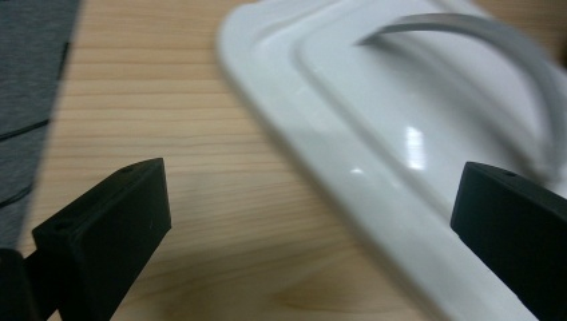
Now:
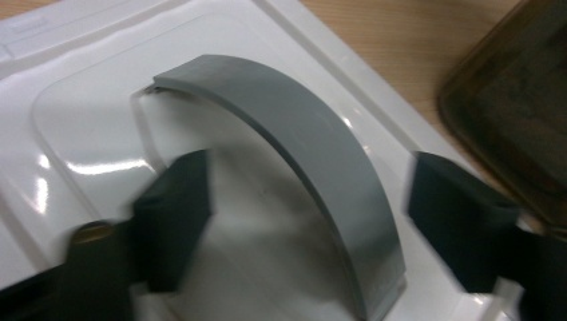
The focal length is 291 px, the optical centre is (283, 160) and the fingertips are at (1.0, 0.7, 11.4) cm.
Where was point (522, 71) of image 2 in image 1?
out of view
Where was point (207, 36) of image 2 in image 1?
[387, 8]
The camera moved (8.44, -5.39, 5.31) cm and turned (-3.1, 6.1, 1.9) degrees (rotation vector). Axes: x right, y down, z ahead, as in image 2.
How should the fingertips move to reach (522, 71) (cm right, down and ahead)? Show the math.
Match in image 1: out of view, so can't triangulate
Estimated depth ≈ 12.4 cm
Right of the camera = (x - centre x) · depth / focal length = (522 - 283) · 12.4 / 291 = 10.2 cm
Down from the camera = (y - centre y) · depth / focal length = (71 - 160) · 12.4 / 291 = -3.8 cm
From the fingertips = (right, down, depth) - fingertips = (10.2, -3.8, 12.4) - (1.0, 0.7, 11.4) = (9.2, -4.5, 1.0) cm
Would the fingertips close on that exact spot? no
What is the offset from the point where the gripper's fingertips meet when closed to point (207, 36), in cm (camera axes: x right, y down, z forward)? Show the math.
Match in image 1: (387, 8)
Lens distortion: small
Corrected for the turn = (387, 8) rotated by (3.1, -6.1, -1.9) degrees = (351, -10)
Disparity in x = 351 - 207 = 144 px
Pixels from centre = 351 - 283 = 68 px
Depth = (focal length · move right - pixels from centre · move ahead) / disparity = (291 · 8.44 - 68 · 5.31) / 144 = (2456.04 - 361.08) / 144 = 2094.96 / 144 = 14.5 cm
Right of the camera = (x - centre x) · depth / focal length = (207 - 283) · 14.5 / 291 = -3.8 cm
Down from the camera = (y - centre y) · depth / focal length = (36 - 160) · 14.5 / 291 = -6.2 cm
From the fingertips = (right, down, depth) - fingertips = (-3.8, -6.2, 14.5) - (1.0, 0.7, 11.4) = (-4.8, -6.9, 3.1) cm
Would the fingertips close on that exact spot? no
